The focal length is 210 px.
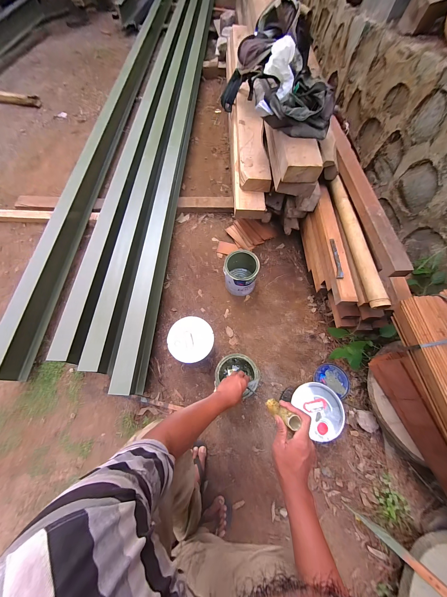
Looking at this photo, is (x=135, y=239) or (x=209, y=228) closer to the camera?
(x=135, y=239)

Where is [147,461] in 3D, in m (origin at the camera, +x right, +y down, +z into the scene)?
(-0.102, 0.218, 0.285)

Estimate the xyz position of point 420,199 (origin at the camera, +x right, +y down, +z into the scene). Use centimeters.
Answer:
(93.0, -46.9, 100.2)

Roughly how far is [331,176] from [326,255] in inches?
15.08

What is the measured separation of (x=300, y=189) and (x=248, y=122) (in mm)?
612

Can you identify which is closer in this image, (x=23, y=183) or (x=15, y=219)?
(x=15, y=219)

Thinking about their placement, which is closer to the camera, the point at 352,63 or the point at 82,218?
the point at 82,218

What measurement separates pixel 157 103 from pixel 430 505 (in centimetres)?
258.9

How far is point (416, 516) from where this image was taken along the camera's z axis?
2.596 feet

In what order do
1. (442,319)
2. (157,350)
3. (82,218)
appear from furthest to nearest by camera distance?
(82,218), (157,350), (442,319)

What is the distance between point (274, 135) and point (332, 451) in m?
1.378

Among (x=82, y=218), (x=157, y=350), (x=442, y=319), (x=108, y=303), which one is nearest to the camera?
(x=442, y=319)

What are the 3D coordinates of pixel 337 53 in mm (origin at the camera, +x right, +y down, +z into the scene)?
(825, -1774, 1538)

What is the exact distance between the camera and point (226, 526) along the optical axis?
2.565 ft

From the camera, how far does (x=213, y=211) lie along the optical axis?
1.328 m

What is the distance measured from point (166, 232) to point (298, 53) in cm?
110.6

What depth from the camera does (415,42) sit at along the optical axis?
101.0cm

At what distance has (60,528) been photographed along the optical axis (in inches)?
5.94

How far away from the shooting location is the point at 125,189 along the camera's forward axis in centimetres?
115.1

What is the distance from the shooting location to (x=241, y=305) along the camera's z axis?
1112mm

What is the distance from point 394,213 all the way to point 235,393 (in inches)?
49.44

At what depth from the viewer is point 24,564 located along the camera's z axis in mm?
133

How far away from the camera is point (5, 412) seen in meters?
0.912
